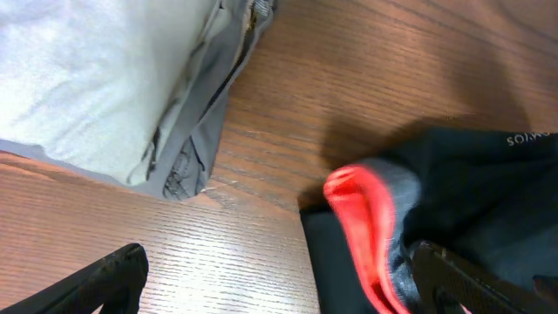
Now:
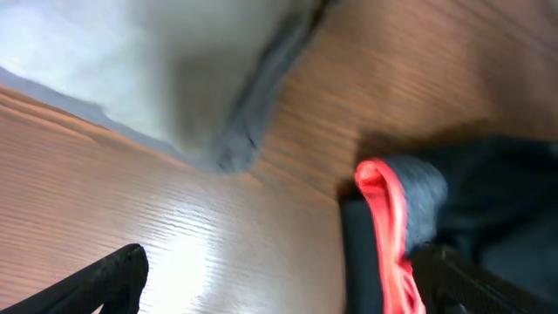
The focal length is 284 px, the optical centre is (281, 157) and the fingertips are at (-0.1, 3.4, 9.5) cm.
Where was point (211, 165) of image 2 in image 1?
[159, 191]
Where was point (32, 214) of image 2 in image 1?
out of view
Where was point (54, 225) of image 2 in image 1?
[15, 264]
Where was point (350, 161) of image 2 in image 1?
[307, 173]
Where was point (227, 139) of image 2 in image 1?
[171, 163]
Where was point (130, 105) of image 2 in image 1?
[64, 142]
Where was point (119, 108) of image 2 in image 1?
[56, 146]
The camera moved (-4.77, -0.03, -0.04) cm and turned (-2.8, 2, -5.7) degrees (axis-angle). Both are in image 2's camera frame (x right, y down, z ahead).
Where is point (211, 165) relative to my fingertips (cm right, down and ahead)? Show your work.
In image 1: (159, 191)
Lens distortion: small
Without the rotation = (159, 191) rotated by (2.8, -2, 5.7) degrees = (145, 165)
Parallax in x = 145 - 211 = -66 px
Pixels from centre = 145 - 281 = -136 px
Depth = (focal length · move right - pixels from centre · move ahead) / parallax = (284 · (-4.77) - (-136) · (-0.04)) / (-66) = (-1354.68 - 5.44) / (-66) = -1360.12 / (-66) = 20.6 cm
Right of the camera = (x - centre x) · depth / focal length = (211 - 281) · 20.6 / 284 = -5.1 cm
Down from the camera = (y - centre y) · depth / focal length = (165 - 157) · 20.6 / 284 = 0.6 cm
From the fingertips = (right, down, depth) - fingertips = (-5.1, 0.6, 20.6) - (-0.1, 3.4, 9.5) = (-5.0, -2.8, 11.1) cm
Between the fingers? no
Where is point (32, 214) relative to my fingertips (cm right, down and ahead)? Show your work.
In image 1: out of view, so can't triangulate
Depth by eye ≈ 21.6 cm
Right of the camera ≈ -19.2 cm
Down from the camera ≈ 4.4 cm
From the fingertips = (right, down, depth) - fingertips = (-19.2, 4.4, 21.6) - (-0.1, 3.4, 9.5) = (-19.1, 1.0, 12.1) cm
Between the fingers? no
